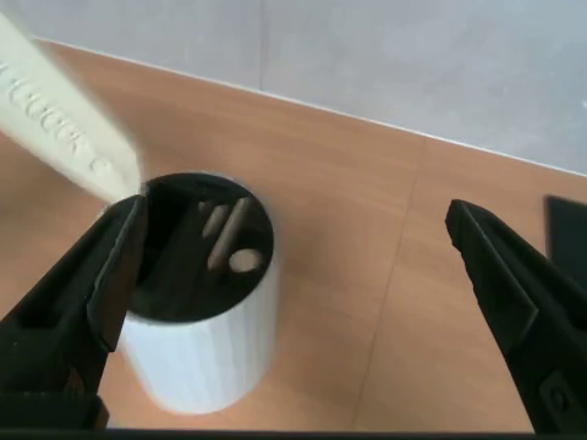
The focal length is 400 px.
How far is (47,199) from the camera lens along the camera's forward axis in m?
0.557

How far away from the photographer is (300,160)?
637mm

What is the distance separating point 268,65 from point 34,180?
1.312ft

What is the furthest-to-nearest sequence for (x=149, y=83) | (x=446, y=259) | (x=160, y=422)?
(x=149, y=83), (x=446, y=259), (x=160, y=422)

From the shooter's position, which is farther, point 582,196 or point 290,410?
point 582,196

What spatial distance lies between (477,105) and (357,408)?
1.377ft

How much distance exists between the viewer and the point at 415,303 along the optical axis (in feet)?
1.542

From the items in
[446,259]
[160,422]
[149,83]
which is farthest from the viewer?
[149,83]

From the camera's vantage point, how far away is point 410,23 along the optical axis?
0.503 m

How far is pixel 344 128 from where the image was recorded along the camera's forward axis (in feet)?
2.107

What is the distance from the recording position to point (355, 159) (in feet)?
2.042

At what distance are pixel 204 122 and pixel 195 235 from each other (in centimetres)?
43.3

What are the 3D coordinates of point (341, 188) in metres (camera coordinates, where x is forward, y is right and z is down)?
(0.597, 0.071, -0.046)

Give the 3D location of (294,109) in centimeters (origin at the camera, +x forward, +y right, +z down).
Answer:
(66.1, 0.0, -18.3)

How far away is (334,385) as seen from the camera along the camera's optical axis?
1.319 ft

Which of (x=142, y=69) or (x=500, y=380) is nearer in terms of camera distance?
(x=500, y=380)

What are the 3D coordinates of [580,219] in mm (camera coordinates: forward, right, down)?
(566, 393, -1)

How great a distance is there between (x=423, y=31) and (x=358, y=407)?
445 millimetres

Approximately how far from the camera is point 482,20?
0.474m

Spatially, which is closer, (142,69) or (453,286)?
(453,286)

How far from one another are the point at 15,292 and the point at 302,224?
36.5 cm

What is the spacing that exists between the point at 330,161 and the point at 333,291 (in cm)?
23.1

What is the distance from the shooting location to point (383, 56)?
1.787ft
